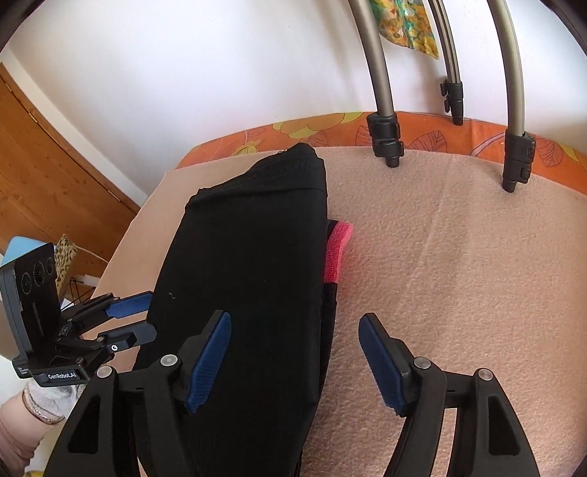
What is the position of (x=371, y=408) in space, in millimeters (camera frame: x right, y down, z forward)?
(47, 99, 108)

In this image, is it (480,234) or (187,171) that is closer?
(480,234)

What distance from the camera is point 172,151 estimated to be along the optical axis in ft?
2.162

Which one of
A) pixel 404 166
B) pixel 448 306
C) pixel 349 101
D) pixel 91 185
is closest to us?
pixel 448 306

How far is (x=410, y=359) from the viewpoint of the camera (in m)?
0.073

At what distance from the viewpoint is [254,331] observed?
0.488 ft

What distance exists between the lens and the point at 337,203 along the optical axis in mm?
208

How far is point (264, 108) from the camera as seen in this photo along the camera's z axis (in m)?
0.356

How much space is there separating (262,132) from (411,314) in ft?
1.157

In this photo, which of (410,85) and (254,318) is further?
(410,85)

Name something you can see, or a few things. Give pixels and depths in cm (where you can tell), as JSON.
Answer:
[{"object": "pink strip", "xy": [336, 251], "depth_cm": 16.6}, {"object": "patterned cloth", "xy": [404, 19]}, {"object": "wooden door", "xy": [38, 169]}]

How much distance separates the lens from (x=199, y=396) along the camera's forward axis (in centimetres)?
6.4

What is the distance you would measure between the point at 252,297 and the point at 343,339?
0.069m

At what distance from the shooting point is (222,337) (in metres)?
0.100

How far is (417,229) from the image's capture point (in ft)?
0.524

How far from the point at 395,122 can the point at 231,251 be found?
17.3 cm

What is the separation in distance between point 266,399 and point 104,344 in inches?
5.80

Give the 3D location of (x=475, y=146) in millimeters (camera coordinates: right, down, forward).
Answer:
(185, -96, 177)
